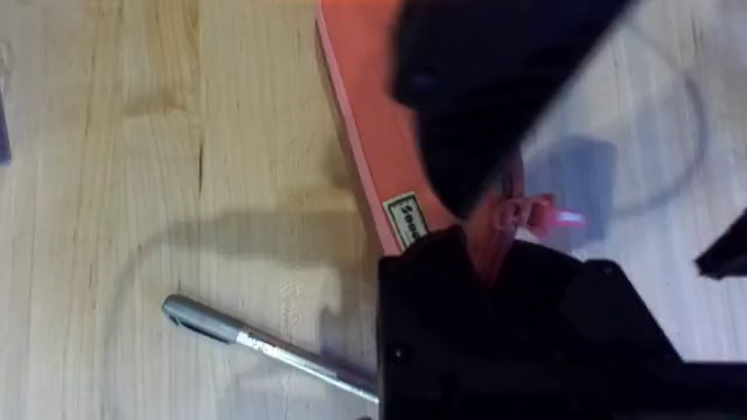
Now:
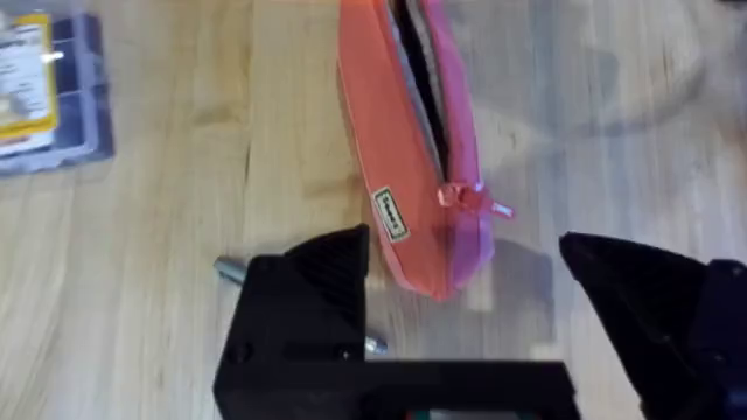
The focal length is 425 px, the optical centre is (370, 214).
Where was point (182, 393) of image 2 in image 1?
out of view
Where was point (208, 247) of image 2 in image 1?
[152, 283]
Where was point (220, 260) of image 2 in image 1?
[170, 299]
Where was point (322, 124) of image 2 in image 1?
[298, 112]
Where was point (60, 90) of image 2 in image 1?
out of view
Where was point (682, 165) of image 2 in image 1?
[720, 153]
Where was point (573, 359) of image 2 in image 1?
hidden
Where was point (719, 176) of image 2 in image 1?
out of view
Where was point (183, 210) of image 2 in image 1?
[114, 232]
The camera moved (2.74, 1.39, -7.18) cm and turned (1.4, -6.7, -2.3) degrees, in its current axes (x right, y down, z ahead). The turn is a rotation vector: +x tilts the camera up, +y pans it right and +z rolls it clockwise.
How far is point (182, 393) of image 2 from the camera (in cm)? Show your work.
Match in image 1: out of view, so can't triangulate
Depth by eye ≈ 31.3 cm
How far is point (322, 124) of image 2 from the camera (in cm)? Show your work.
Match in image 1: (298, 112)
Lens distortion: small
Corrected for the turn = (298, 112) rotated by (-1.4, 6.7, 2.3) degrees = (352, 122)
Parallax in x = 352 - 322 = 30 px
Pixels from centre = 352 - 370 = -18 px
Depth = (focal length × move right - pixels from centre × move ahead) / parallax = (425 × 2.74 - (-18) × (-7.18)) / 30 = (1164.5 - 129.24) / 30 = 1035.26 / 30 = 34.5 cm
